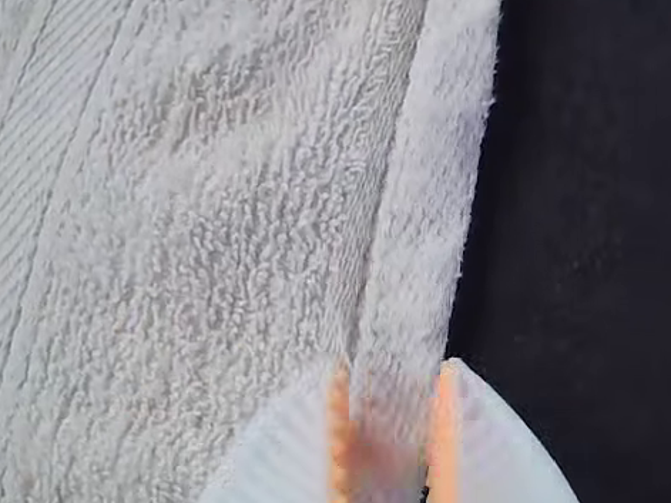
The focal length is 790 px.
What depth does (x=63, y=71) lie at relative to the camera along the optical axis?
14.6 centimetres

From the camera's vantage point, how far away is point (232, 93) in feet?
0.469

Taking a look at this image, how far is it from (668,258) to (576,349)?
2.3 cm

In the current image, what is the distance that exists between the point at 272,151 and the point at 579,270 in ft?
0.188

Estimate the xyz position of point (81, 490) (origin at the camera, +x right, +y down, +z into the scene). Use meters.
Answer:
(-0.046, 0.043, 0.128)

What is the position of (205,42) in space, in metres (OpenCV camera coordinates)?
(-0.025, -0.040, 0.144)

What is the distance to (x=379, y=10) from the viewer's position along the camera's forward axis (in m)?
0.144

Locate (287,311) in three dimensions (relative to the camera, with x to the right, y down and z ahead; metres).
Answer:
(-0.008, 0.010, 0.134)

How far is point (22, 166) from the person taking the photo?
0.467 ft

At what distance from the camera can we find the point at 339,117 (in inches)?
5.50

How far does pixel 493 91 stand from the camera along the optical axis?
5.29 inches

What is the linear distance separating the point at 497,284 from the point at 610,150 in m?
0.031

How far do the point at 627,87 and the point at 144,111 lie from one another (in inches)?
3.51

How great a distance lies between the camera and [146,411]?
132 millimetres

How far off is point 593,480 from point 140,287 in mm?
84

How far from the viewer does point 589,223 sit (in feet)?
0.413

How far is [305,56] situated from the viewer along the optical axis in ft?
0.472

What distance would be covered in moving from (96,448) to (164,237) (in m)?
0.040
